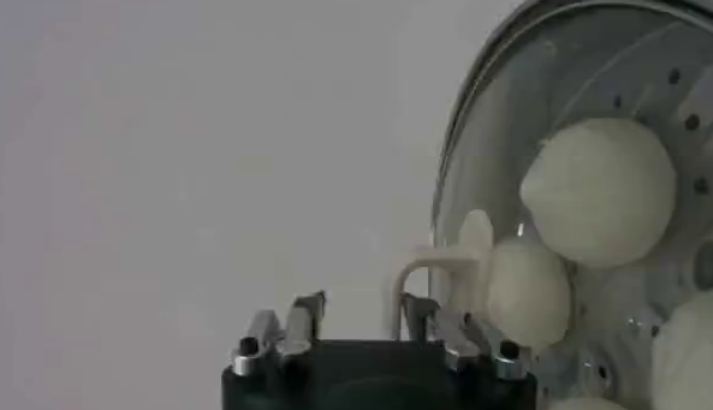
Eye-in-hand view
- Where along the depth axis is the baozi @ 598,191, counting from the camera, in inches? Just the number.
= 7.3
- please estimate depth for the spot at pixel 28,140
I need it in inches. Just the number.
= 16.7
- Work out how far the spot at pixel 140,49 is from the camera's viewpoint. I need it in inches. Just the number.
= 16.1
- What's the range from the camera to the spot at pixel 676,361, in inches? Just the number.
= 5.1
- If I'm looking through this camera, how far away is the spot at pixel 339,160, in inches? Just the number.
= 18.3
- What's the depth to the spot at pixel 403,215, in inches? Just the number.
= 19.3
